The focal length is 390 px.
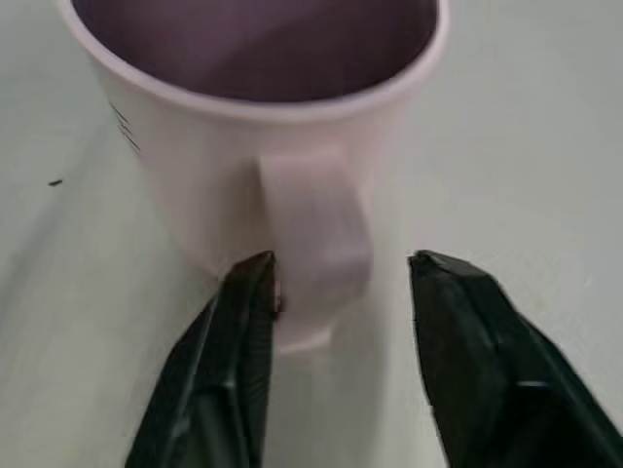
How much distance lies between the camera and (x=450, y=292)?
0.07m

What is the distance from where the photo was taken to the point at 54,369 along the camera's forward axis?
120mm

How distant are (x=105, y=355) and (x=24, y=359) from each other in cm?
2.5

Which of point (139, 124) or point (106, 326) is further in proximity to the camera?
point (106, 326)

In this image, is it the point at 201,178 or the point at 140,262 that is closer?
the point at 201,178

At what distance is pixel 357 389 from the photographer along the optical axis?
12.0 centimetres

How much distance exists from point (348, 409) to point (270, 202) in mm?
75

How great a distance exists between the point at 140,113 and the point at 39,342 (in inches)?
3.72

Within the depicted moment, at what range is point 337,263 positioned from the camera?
7.6cm

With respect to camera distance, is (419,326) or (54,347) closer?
(419,326)

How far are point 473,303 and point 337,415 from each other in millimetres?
68

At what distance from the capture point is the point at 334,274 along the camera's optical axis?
7.7 centimetres

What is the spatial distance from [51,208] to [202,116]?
0.370 ft

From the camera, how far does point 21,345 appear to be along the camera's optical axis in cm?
12.3

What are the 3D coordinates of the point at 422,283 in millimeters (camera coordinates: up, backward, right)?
(-11, -85, 26)

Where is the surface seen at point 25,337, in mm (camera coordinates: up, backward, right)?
(-34, -124, -92)

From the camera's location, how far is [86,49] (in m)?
0.07

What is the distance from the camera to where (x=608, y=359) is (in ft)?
0.46

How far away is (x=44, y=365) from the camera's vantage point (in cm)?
12.1

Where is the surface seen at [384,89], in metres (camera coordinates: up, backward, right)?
(0.032, -0.083, 0.017)

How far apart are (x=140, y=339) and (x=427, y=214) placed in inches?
4.60
